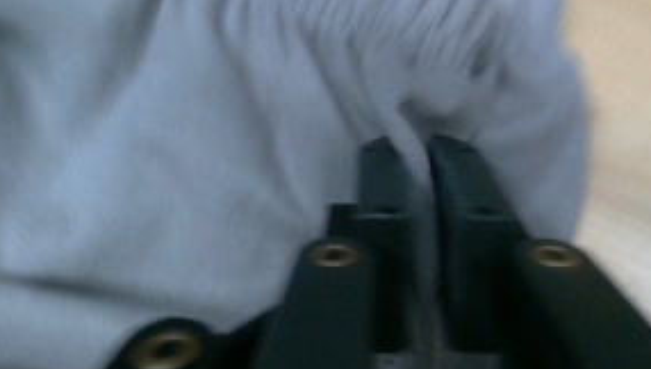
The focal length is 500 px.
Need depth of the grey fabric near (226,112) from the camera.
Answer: 4.5 inches
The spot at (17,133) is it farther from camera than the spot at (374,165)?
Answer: yes
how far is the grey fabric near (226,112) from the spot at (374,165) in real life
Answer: 1.7 inches
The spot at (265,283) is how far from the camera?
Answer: 3.9 inches
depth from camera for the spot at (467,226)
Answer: 2.9 inches
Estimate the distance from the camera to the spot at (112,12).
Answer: 5.1 inches
